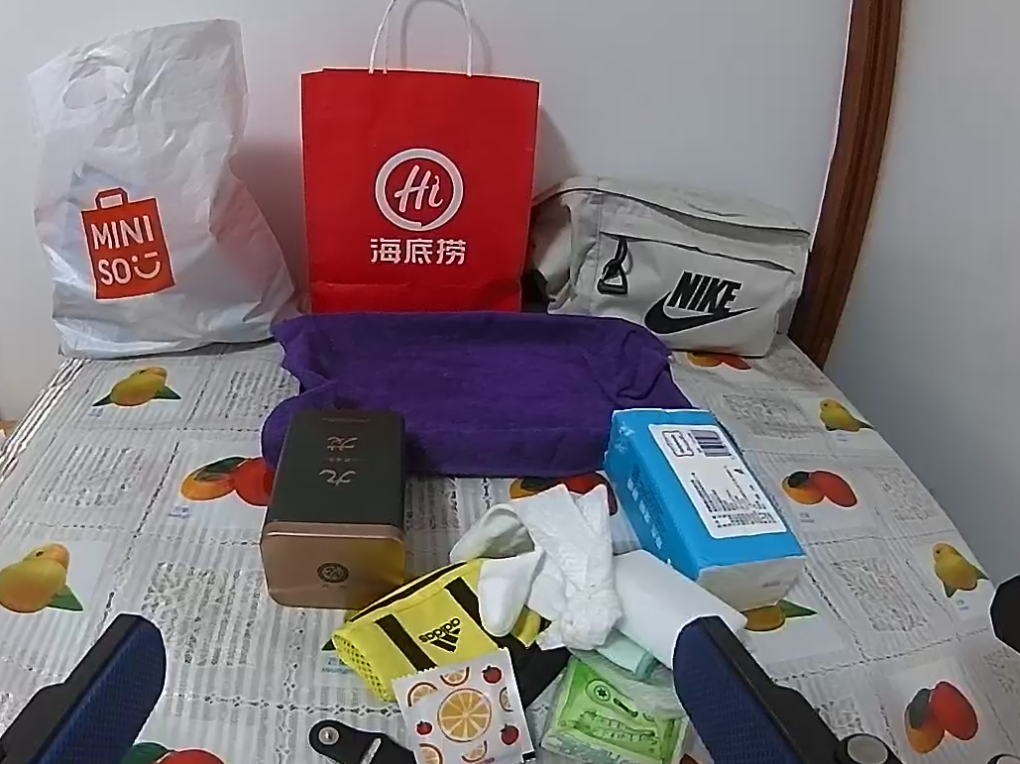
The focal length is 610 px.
Which half, top or bottom, does the white Miniso bag located at [145, 214] occupy after the frame is given a three-quarter turn clockwise?
Bottom
Should a rope on the dark tin box located at [335, 502] be pulled leftwards to centre it in the frame?
No
Assuming grippers parked at each side edge of the image and the closer one picks things up, will the left gripper pick up the white Miniso bag located at [145, 214]?
Yes
